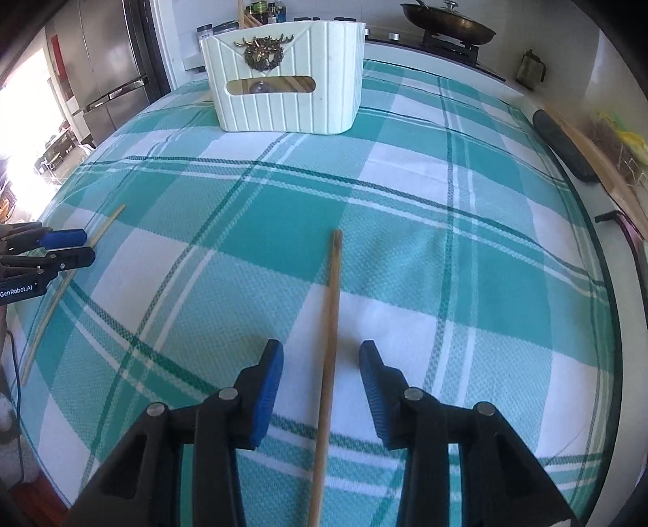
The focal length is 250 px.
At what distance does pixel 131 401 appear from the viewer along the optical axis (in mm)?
106

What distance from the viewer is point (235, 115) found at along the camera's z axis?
22.0 centimetres

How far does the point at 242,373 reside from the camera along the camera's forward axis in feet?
0.297

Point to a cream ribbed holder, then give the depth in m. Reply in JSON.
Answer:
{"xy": [283, 81], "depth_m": 0.180}

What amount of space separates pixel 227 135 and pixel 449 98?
399 millimetres

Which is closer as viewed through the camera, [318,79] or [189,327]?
[189,327]

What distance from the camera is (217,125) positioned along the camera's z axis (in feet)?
0.844

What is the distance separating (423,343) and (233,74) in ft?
0.931

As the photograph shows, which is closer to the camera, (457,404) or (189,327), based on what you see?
(457,404)

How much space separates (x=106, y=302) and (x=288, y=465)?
172 millimetres

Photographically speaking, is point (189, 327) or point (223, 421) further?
point (189, 327)

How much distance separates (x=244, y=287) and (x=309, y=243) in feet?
0.164

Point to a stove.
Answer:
(451, 49)

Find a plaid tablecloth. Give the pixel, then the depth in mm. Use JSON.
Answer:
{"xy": [465, 264], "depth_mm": 151}

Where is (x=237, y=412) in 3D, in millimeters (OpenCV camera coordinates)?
(-27, 43, 70)

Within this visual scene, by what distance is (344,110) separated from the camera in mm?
206

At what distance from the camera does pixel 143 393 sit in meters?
0.110

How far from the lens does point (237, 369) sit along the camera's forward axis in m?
0.121

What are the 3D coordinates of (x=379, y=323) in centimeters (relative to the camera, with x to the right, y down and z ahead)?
(3.3, 2.3, 13.3)

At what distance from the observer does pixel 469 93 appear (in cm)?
35.8

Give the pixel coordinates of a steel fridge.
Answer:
(109, 61)
